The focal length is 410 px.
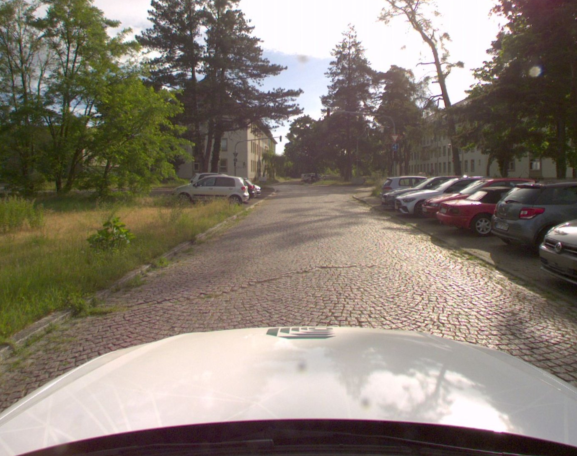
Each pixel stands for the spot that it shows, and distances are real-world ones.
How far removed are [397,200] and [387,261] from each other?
8443mm

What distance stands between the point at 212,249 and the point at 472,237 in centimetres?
657

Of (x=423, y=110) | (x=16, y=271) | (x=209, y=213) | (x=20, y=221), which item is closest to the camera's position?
(x=16, y=271)

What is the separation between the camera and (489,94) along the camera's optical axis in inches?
799

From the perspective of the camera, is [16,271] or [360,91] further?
[360,91]

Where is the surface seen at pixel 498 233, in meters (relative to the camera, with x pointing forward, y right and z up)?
(8.59, 4.43, -0.09)

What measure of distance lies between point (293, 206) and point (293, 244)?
11.8 metres

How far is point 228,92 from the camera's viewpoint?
40.3 m

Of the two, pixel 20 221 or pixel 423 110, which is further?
pixel 423 110

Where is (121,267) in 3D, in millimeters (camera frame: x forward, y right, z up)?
(6536, -2604, -588)

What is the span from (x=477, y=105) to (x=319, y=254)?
16690 mm

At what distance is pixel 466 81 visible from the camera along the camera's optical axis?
35.0 metres

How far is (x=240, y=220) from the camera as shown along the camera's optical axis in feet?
48.9

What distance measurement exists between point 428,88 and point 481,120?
811 inches

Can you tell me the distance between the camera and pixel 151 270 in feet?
23.1

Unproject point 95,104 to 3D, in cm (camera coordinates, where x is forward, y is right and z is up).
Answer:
(1792, -869, 549)

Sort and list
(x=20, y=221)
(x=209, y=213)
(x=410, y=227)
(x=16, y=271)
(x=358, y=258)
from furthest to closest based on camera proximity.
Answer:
1. (x=209, y=213)
2. (x=410, y=227)
3. (x=20, y=221)
4. (x=358, y=258)
5. (x=16, y=271)

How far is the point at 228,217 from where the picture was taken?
14.9m

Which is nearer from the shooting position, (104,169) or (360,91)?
(104,169)

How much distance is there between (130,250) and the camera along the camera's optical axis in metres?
7.36

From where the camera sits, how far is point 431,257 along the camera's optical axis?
7963 mm

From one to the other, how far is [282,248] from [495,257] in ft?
13.8

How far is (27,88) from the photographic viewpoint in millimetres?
17563
